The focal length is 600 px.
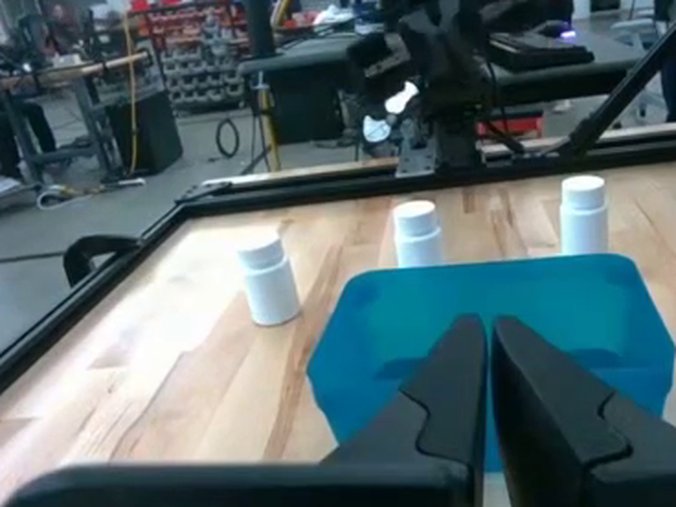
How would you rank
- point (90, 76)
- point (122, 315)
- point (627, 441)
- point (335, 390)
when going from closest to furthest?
point (627, 441) < point (335, 390) < point (122, 315) < point (90, 76)

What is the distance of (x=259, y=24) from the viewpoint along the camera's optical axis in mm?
1193

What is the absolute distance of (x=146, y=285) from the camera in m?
0.684

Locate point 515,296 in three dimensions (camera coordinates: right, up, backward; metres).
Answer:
(0.115, -0.028, -0.374)

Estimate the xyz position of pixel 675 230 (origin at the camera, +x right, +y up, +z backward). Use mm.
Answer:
(361, 24, -588)

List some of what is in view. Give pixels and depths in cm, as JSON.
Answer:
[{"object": "basket", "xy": [373, 342], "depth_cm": 39.3}]

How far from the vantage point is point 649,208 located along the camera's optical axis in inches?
25.37

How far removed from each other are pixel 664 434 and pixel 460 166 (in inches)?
31.89

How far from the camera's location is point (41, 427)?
1.594ft

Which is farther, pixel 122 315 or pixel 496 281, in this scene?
pixel 122 315

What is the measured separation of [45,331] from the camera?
1.945ft

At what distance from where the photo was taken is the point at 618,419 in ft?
0.209

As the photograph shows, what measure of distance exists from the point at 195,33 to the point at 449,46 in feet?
15.483

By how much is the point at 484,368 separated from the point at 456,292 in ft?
1.023

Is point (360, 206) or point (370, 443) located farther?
point (360, 206)

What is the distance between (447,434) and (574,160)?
0.863 metres

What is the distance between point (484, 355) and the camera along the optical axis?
3.36 inches

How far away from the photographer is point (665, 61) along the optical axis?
2.652ft
